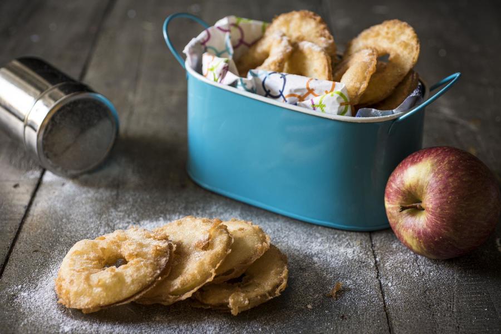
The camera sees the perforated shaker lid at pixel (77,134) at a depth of 27.1 inches.
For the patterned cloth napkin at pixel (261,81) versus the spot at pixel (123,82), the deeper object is the spot at pixel (123,82).
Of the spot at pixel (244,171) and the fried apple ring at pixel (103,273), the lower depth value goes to the fried apple ring at pixel (103,273).
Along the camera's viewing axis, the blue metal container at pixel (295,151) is 24.9 inches out.
